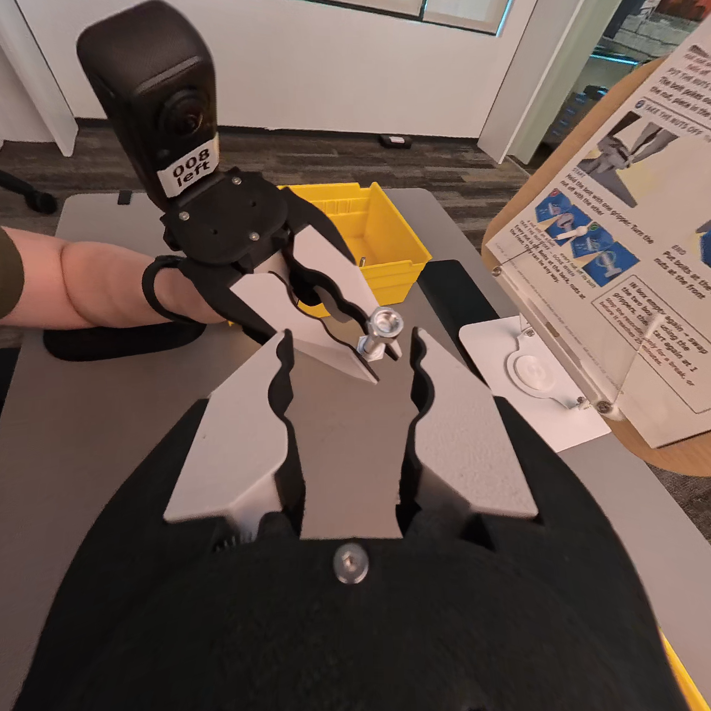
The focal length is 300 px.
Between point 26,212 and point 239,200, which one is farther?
point 26,212

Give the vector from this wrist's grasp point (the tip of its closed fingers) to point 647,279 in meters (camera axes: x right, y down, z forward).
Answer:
(0.270, -0.057, 0.121)

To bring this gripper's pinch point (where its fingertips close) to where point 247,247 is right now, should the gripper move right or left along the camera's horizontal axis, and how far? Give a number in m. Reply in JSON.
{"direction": "left", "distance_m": 0.063}

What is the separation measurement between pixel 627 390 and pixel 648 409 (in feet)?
0.07

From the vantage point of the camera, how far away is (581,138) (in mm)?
321

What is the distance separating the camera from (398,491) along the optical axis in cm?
34.5

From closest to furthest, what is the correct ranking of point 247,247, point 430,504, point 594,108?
point 430,504 → point 247,247 → point 594,108

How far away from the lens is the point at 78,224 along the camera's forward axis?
500 millimetres

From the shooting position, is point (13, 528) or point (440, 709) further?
point (13, 528)

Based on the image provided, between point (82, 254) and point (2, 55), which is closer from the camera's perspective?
point (82, 254)

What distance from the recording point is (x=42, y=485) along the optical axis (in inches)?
11.64

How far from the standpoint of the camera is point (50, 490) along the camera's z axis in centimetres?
29.4

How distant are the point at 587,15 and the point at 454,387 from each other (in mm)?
3743

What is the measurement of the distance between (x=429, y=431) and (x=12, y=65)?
2693 millimetres

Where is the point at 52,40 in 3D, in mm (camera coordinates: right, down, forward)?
(-1736, -1806, 1708)

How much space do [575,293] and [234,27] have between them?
2766 millimetres

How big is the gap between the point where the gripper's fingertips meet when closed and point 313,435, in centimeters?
24.6

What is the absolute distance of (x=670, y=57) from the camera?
26.6cm

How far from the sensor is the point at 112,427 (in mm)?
335

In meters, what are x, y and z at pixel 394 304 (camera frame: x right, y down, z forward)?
(0.068, -0.089, 0.516)

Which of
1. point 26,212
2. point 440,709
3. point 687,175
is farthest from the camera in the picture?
point 26,212

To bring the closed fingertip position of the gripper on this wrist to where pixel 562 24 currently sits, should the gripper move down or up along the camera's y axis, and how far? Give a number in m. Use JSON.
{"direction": "up", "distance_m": 2.400}

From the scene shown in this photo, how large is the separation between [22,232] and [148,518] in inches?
16.34

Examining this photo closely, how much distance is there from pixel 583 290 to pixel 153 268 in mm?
430

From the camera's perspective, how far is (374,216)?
1.802 ft

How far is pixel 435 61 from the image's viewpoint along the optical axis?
2.40 meters

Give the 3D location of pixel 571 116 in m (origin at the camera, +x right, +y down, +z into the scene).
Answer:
(2.000, -2.213, 2.761)
